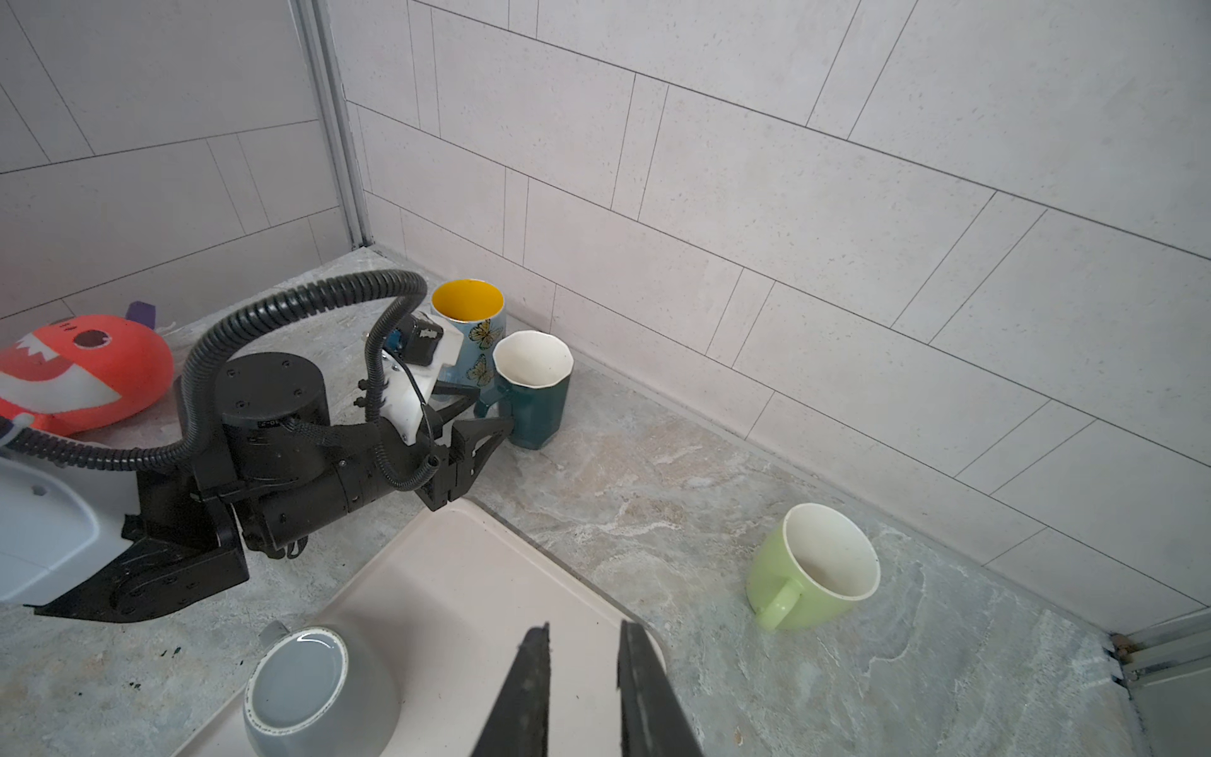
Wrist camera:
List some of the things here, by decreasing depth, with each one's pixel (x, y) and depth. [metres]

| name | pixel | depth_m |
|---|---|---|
| dark teal mug | [533, 369] | 0.483 |
| light green mug | [817, 564] | 0.401 |
| beige tray | [450, 603] | 0.382 |
| gray mug | [318, 691] | 0.244 |

